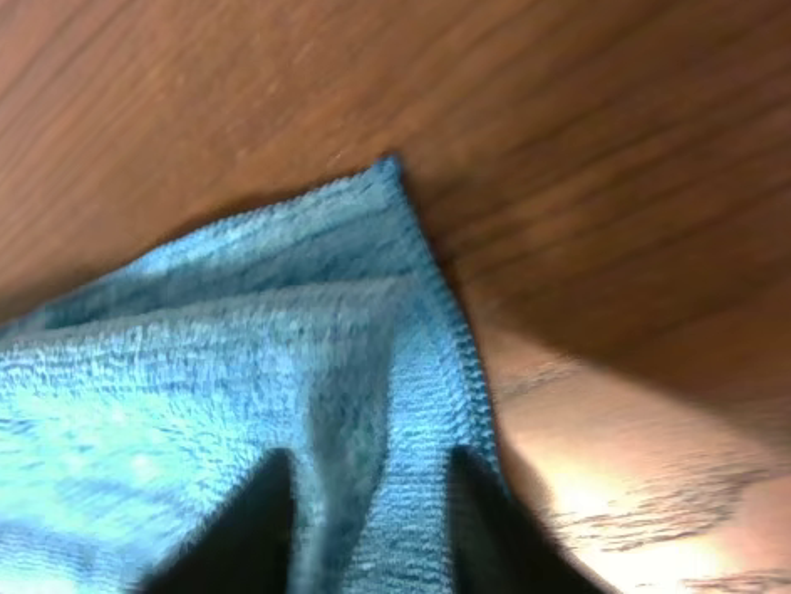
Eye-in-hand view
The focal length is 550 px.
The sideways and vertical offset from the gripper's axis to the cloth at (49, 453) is 0.103 m to the left and 0.052 m down.
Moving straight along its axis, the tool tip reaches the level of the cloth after 0.067 m.
